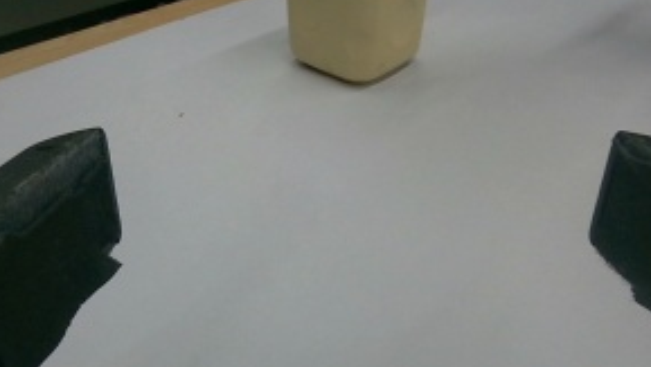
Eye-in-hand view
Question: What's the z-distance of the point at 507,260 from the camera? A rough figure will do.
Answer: 23 centimetres

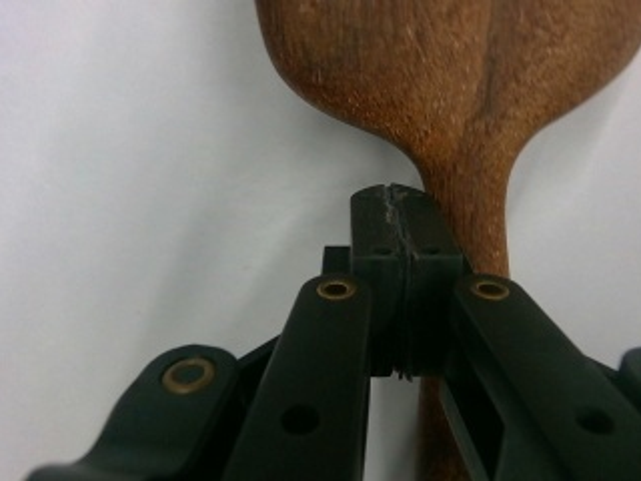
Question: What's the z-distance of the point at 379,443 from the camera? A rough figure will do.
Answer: 13 centimetres

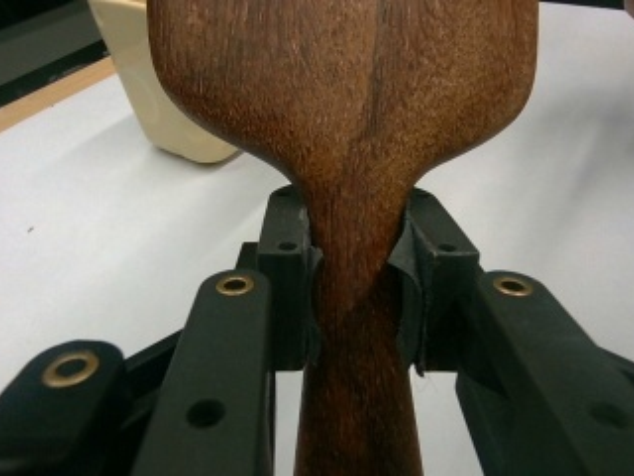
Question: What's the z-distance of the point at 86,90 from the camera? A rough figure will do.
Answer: 42 centimetres

